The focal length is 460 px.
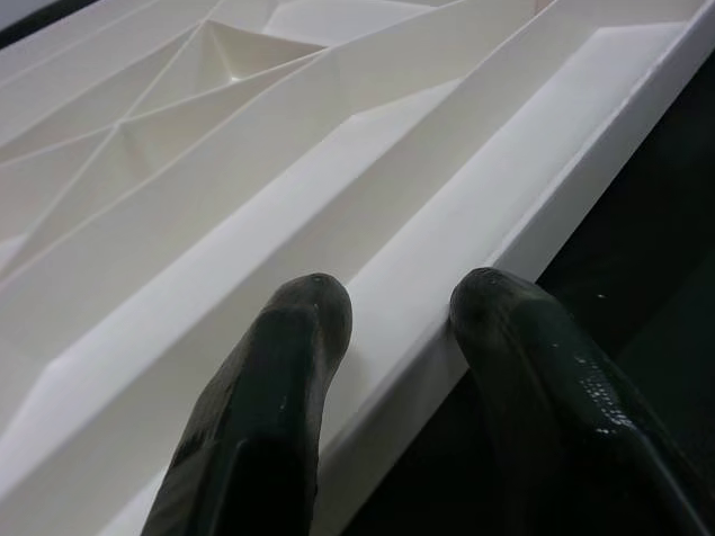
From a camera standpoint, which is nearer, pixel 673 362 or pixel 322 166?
pixel 673 362

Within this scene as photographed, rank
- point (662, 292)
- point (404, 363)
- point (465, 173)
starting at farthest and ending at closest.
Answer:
point (465, 173) → point (662, 292) → point (404, 363)

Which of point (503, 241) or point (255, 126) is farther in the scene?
point (255, 126)

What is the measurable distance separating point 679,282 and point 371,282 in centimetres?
8.2

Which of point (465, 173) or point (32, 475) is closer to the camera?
point (32, 475)

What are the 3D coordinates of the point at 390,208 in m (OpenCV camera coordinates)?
(0.010, -0.017, 0.135)

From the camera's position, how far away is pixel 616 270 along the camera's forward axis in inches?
4.75

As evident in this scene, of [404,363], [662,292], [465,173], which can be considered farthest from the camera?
[465,173]

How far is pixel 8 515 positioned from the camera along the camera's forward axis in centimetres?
9.3

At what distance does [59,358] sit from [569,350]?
0.143 meters

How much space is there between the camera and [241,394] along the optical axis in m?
0.060

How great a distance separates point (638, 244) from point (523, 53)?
7.9 cm

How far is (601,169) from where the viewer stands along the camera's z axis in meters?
0.132

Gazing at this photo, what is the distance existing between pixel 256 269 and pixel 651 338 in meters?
0.103

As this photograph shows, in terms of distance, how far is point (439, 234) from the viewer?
135 mm

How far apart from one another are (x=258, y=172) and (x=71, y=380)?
89mm

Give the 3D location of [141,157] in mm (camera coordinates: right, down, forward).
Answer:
(-80, -41, 167)

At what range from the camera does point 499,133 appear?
152 mm

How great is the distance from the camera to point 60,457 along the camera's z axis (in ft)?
0.337

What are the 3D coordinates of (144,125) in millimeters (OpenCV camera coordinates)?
(-81, -54, 172)

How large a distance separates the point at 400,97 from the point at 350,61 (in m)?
0.024

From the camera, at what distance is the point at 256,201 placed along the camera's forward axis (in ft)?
0.535

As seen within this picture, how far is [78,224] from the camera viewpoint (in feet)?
0.482
